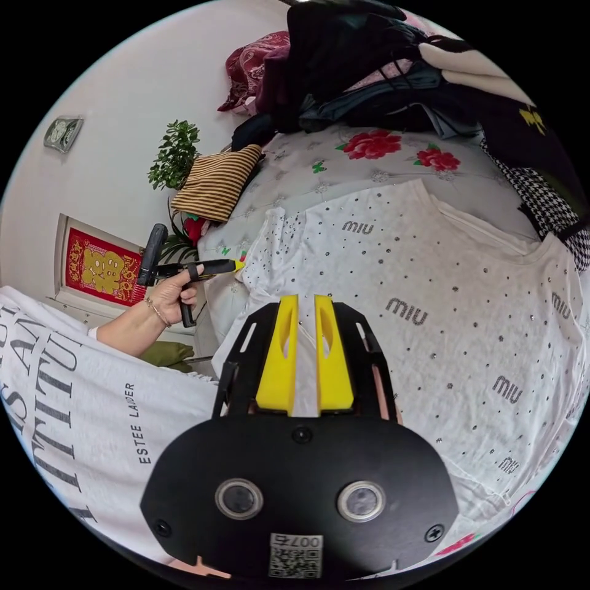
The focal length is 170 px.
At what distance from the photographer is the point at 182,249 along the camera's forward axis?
1056mm

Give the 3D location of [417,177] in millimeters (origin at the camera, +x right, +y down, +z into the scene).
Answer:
(171, -177, 170)

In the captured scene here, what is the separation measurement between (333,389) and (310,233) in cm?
23.2

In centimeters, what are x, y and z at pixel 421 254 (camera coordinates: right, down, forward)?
(13.1, -5.1, 15.1)

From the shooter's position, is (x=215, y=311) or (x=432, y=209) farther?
(x=215, y=311)

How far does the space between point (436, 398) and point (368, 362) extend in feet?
0.397

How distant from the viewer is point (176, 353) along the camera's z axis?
0.880m

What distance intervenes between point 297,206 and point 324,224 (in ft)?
0.296

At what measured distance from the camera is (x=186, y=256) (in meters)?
1.064

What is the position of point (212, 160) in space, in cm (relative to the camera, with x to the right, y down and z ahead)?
(-27.0, -44.8, 39.9)

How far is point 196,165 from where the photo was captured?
1.355 feet

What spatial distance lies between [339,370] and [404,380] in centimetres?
11.4

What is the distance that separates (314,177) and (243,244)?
0.203 metres

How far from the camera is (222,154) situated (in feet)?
1.326

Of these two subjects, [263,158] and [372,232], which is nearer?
[372,232]

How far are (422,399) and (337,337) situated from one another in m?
0.126

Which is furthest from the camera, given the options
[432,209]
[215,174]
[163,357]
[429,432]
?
[163,357]

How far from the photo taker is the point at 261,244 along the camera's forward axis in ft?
1.026

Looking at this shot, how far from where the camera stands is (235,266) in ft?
0.997

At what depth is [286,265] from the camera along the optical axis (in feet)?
0.847

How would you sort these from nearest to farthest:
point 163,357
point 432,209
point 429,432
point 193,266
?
point 429,432 → point 432,209 → point 193,266 → point 163,357

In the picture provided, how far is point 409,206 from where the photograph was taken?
0.550 ft

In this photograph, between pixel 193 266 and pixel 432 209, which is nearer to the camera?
pixel 432 209
